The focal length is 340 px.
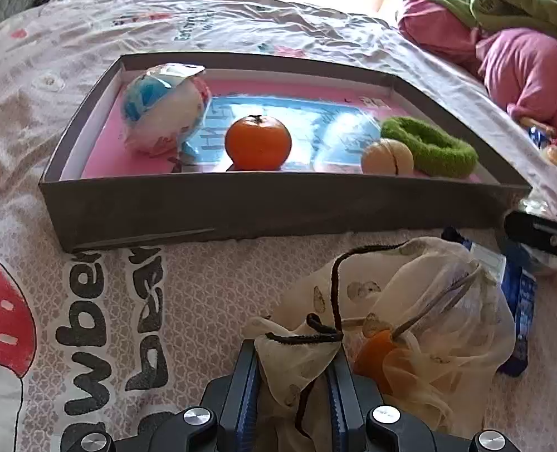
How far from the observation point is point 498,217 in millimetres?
211

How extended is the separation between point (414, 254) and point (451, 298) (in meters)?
0.022

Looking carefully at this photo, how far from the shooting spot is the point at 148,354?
0.373 feet

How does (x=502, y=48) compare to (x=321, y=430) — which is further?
(x=502, y=48)

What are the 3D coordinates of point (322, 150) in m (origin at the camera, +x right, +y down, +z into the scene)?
(0.030, -0.054, 0.236)

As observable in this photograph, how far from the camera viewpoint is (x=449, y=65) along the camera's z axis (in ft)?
2.495

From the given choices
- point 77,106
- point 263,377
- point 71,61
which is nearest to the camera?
point 263,377

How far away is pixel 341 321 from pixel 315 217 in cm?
7.6

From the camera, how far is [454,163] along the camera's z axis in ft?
0.723

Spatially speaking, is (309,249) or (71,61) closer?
(309,249)

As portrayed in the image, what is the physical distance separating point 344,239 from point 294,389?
0.100m

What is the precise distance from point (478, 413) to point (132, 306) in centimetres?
13.9

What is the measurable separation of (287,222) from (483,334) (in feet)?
0.333

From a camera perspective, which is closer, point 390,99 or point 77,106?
point 77,106

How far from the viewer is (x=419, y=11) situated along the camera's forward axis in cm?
83.8

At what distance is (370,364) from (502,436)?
0.047 m

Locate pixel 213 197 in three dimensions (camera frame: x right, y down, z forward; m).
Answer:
(-0.028, -0.013, 0.146)

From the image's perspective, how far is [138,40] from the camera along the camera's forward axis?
0.397 meters

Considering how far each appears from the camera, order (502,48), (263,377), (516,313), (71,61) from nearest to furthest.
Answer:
(263,377) < (516,313) < (71,61) < (502,48)

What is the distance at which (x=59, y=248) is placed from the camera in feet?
0.449

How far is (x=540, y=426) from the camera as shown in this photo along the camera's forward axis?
0.107 metres

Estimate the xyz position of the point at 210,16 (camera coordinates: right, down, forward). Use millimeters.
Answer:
(-128, -391, 545)

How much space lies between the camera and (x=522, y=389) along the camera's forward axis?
0.406 ft
